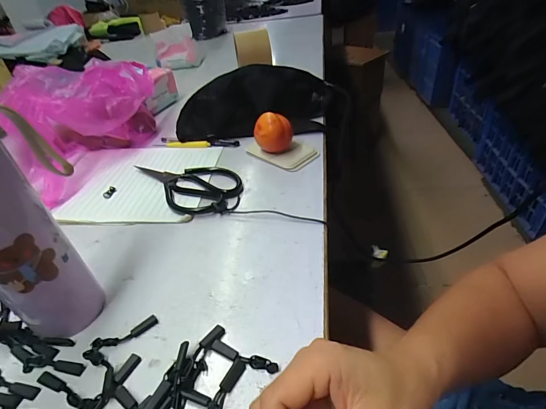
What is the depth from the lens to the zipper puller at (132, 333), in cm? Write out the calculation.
Edges: (92, 348), (158, 320)
Physical span across the line of sight ≈ 6.4 cm
Span in the image = √((158 - 92)² + (348 - 320)²) = 72 px
Focal length ≈ 330 px
Depth = focal length · physical span / span in the image = 330 · 6.4 / 72 = 29.3 cm
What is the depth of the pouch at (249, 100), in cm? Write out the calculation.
Edges: (180, 110), (349, 102)
Physical span across the line of sight ≈ 28.7 cm
Span in the image = √((349 - 180)² + (110 - 102)²) = 169 px
Depth = focal length · physical span / span in the image = 330 · 28.7 / 169 = 56.0 cm
